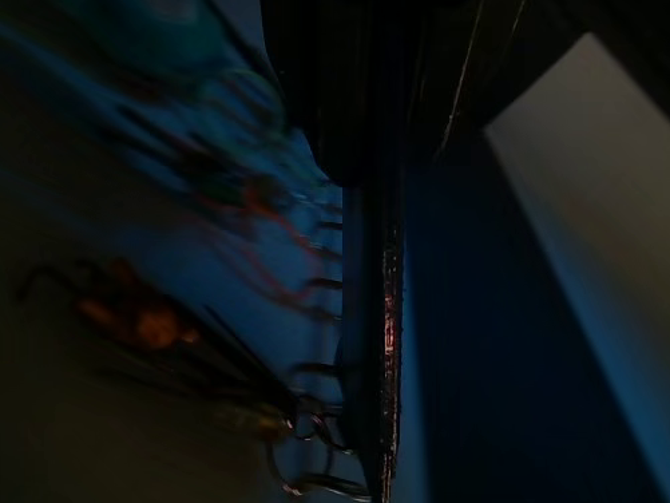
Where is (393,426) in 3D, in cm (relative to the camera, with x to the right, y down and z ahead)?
(0.9, 2.8, 8.5)

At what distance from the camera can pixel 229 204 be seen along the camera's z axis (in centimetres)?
22.3

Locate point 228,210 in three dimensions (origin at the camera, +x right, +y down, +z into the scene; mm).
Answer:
(-44, -17, 219)

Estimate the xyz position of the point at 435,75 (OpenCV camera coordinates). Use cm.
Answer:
(1.4, -2.5, 7.5)

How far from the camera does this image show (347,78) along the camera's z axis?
0.075 meters

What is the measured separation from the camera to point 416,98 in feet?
0.257

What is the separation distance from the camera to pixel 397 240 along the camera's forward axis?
8.1 centimetres

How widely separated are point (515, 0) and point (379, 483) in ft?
0.250

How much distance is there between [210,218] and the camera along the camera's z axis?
20.8cm

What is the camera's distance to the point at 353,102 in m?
0.078

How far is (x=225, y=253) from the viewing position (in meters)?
0.202

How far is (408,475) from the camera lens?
8.09 inches

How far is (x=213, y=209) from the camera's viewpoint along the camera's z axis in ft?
0.695

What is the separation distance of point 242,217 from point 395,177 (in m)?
0.152
